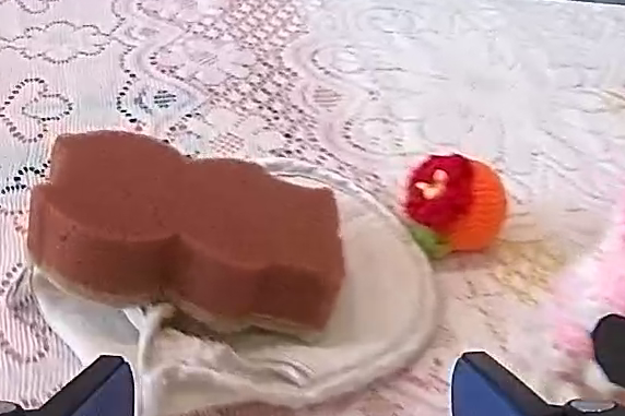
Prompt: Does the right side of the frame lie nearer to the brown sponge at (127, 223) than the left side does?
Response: No

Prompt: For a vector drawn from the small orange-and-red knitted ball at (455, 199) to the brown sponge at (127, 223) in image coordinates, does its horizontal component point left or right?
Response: Left

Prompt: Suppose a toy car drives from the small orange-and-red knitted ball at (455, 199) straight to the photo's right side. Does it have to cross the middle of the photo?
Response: No

